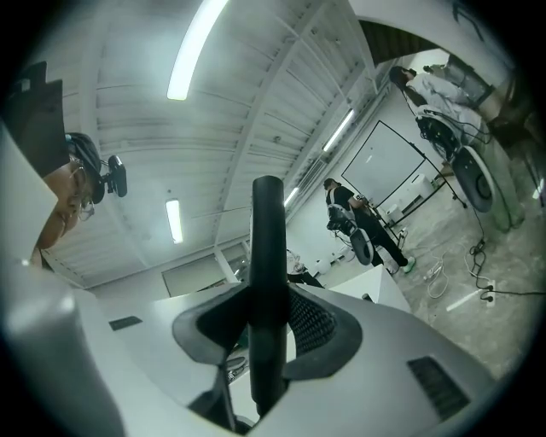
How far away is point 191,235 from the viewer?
2797 millimetres

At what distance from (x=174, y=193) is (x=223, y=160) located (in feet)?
3.117

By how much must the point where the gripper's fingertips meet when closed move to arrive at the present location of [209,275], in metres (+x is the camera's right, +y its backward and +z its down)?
(-1.679, -3.072, 1.448)

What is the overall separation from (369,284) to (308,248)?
4.444 metres

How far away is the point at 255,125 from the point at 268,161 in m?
1.039

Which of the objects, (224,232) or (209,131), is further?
(224,232)

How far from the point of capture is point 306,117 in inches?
81.40

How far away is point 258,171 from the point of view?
8.555ft

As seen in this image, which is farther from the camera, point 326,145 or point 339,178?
point 339,178

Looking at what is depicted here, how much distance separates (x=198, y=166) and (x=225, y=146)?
1.638 ft

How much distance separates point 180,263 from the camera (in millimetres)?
2886

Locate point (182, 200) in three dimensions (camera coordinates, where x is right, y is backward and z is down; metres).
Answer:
(-1.507, -1.944, -0.346)

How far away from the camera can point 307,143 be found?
8.759 ft

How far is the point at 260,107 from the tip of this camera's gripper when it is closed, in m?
1.926

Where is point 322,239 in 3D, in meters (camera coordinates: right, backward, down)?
(1.895, -4.519, 0.701)

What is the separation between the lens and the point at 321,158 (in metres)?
3.603

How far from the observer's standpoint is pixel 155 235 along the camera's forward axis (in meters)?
2.031

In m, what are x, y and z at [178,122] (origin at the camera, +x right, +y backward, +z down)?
(-1.048, -1.063, -1.111)

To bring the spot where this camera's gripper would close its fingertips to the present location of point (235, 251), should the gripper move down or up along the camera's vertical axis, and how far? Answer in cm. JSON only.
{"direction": "down", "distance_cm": 95.4}

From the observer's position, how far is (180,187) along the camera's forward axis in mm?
1736

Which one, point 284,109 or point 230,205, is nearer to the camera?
point 284,109

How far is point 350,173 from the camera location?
202.4cm

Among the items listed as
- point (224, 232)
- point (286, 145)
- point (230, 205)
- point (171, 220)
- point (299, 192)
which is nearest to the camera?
point (171, 220)

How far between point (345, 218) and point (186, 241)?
3.292m

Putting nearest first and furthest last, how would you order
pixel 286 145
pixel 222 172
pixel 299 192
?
pixel 222 172
pixel 286 145
pixel 299 192

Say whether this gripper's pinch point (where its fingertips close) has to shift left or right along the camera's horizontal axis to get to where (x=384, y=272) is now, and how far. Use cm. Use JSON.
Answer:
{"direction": "right", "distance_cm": 87.4}

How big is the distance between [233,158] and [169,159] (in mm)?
956
